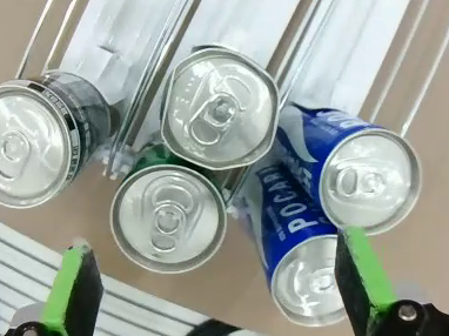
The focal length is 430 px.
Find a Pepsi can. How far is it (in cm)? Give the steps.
Pixel: (359, 169)
Opposite edges: (325, 212), (363, 121)
Size in pixels = sqrt((363 - 325)**2 + (212 - 121)**2) = 99 px
True size ~ 4.5 cm
Distance = focal length * true size / size in pixels = 430 * 4.5 / 99 = 19.5 cm
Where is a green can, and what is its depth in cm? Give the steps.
Pixel: (168, 216)
Opposite edges: (121, 184), (217, 247)
Size in pixels = sqrt((217 - 121)**2 + (247 - 184)**2) = 115 px
True size ~ 5.1 cm
Distance = focal length * true size / size in pixels = 430 * 5.1 / 115 = 19.1 cm
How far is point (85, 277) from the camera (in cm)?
11.9
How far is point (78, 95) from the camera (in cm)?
19.6
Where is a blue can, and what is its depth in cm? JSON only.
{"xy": [293, 232], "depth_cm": 20.0}
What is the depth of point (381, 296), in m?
0.101
